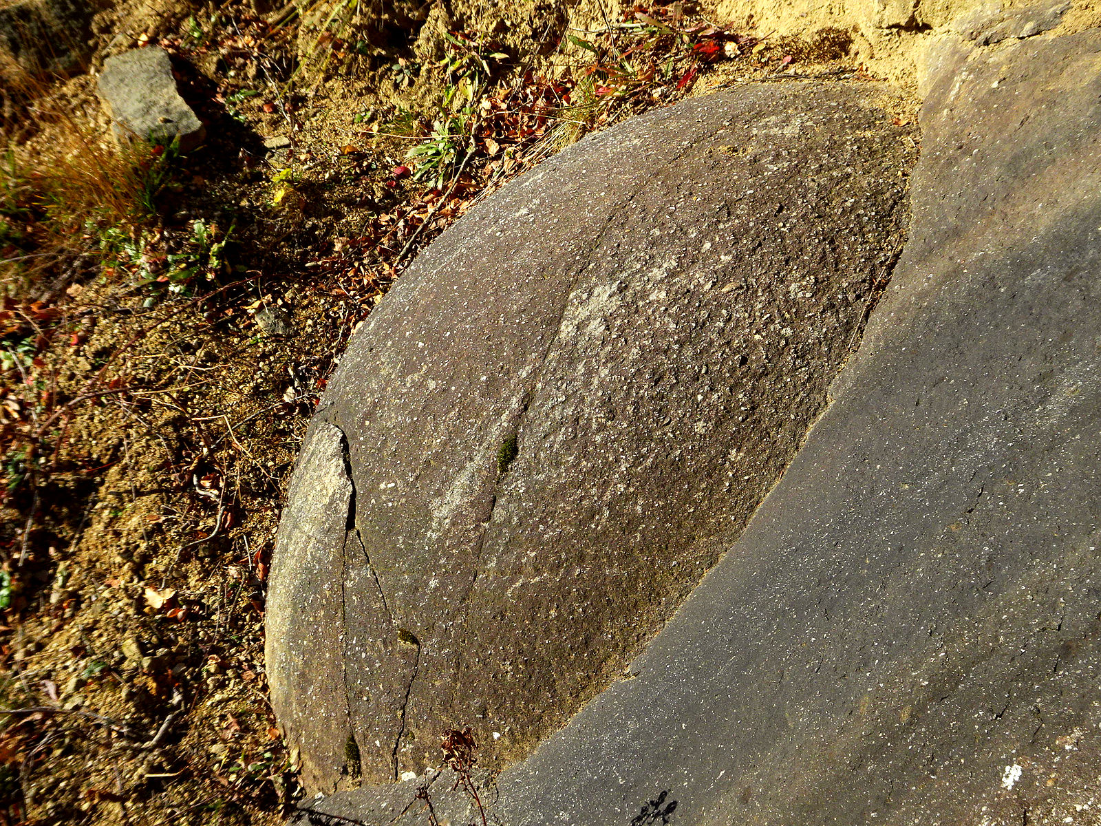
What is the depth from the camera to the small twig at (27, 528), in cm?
225.7
